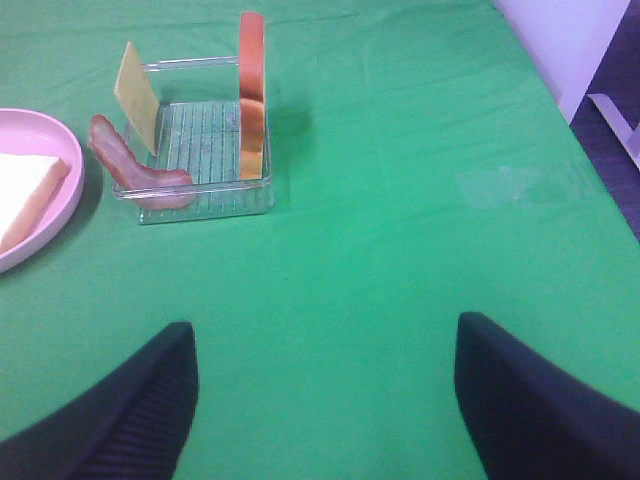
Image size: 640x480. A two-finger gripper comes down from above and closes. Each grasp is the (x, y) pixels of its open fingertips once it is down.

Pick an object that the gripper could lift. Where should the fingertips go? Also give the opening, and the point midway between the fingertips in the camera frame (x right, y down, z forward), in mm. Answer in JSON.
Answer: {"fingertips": [[194, 221], [198, 163]], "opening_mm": 72, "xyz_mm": [-114, -29, 461]}

